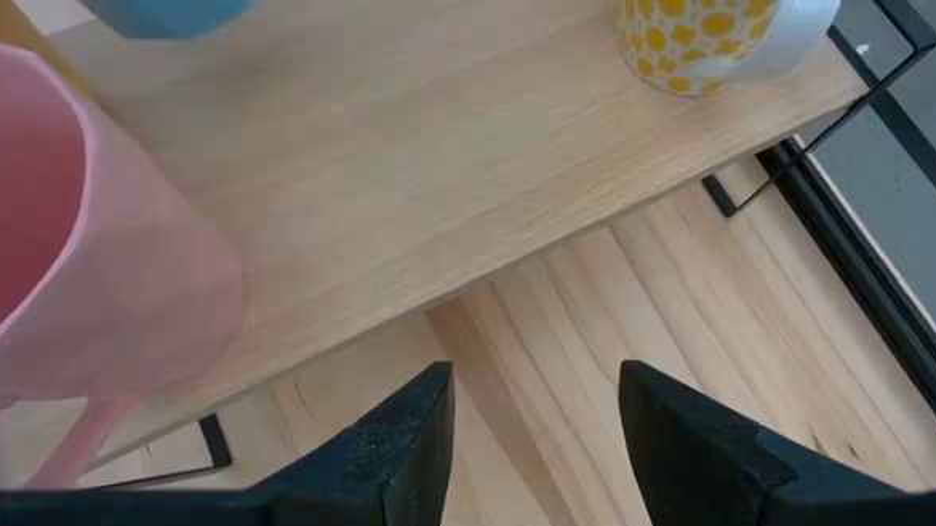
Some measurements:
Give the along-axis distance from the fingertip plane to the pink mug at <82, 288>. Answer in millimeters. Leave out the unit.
15

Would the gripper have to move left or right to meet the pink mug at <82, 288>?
left

